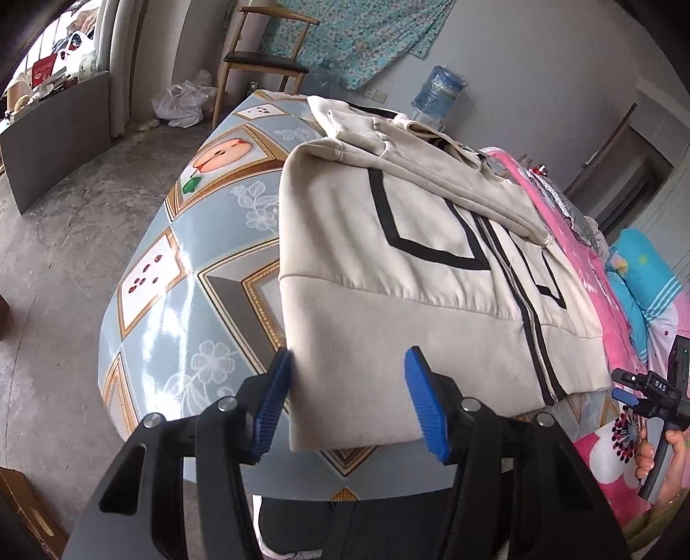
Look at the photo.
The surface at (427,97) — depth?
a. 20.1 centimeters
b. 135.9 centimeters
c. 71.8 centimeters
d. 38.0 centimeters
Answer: b.
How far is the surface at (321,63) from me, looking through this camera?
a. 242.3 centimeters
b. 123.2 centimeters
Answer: b.
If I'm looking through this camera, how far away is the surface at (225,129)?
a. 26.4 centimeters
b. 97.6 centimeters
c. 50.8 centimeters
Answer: a.
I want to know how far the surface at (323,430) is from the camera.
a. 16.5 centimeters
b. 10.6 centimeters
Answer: b.
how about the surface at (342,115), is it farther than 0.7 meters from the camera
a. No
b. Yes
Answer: a.
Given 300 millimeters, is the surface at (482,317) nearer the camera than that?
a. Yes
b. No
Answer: a.
